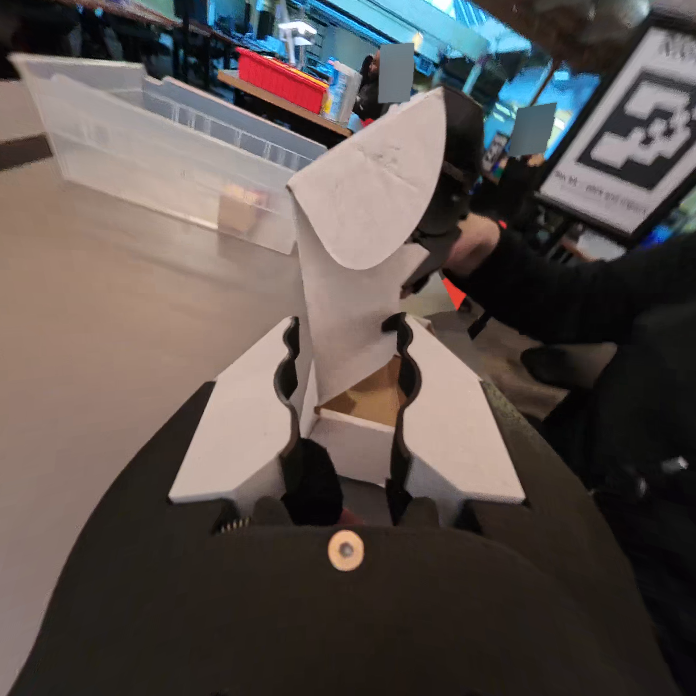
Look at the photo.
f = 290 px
**Say how far the framed black-and-white marker board at (640, 132) is from the pale table at (113, 339). I need it in m. No need to be exact. Just the number.**
0.88

**So how far away from us is the framed black-and-white marker board at (640, 132) in this picture in m? No need to be exact. Just the number.**
0.54

**Depth order question: does the red crate at (282, 79) come after the white mailer box at (354, 440) going away from the camera? Return a boolean.**
true

**So is pixel (536, 33) further from the camera than 10 m, would you say? Return a boolean.**
false

**The pale table at (113, 339) and pixel (528, 37): which of them is farther from the lens?**
pixel (528, 37)

**Find the depth of pixel (554, 79). I need it in m. No need to be exact. Just the number.**
4.98

**Identify the one closer to the camera: pixel (659, 268) or pixel (452, 165).**
pixel (452, 165)

**Could you check which is nearer to the camera, pixel (651, 582) or pixel (174, 175)?**
pixel (651, 582)

